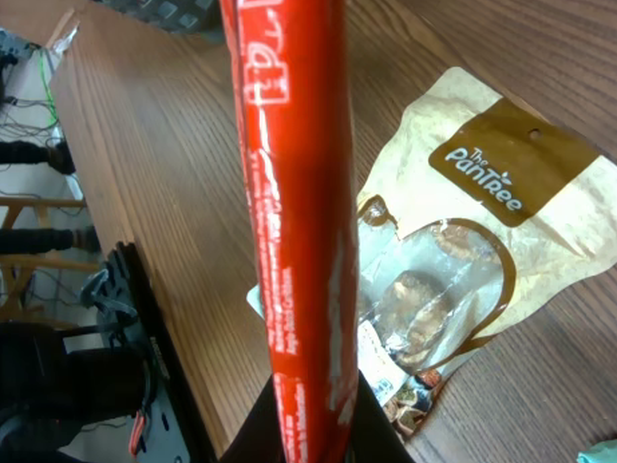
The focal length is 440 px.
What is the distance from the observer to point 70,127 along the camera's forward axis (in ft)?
2.154

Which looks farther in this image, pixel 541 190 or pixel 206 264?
pixel 206 264

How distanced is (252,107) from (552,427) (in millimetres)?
259

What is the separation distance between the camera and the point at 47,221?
2175 mm

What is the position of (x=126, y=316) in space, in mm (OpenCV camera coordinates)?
(-182, 85, 443)

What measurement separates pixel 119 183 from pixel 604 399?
527mm

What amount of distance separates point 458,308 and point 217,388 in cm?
24.1

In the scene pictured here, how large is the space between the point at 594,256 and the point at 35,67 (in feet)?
11.704

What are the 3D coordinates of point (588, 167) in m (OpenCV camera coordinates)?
(0.152, -0.035, 0.228)

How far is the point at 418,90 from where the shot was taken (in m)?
0.306

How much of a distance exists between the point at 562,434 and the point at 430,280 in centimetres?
10.7

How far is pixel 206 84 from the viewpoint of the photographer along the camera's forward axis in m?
0.461

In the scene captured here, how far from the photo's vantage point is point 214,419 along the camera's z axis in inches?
15.38

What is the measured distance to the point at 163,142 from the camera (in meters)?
0.498

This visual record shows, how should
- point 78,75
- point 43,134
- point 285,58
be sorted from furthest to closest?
point 43,134 → point 78,75 → point 285,58

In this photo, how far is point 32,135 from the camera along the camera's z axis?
111.22 inches

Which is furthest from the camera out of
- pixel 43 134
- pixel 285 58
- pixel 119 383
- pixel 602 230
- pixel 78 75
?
pixel 43 134

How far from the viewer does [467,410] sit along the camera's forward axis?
25.8 cm

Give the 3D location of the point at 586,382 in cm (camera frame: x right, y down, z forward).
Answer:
(14.8, 8.0, 22.3)

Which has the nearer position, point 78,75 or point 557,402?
point 557,402

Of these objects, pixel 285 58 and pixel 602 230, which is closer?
pixel 285 58

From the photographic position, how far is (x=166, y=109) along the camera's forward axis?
0.502 meters

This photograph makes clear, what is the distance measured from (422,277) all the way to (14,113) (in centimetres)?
363.0
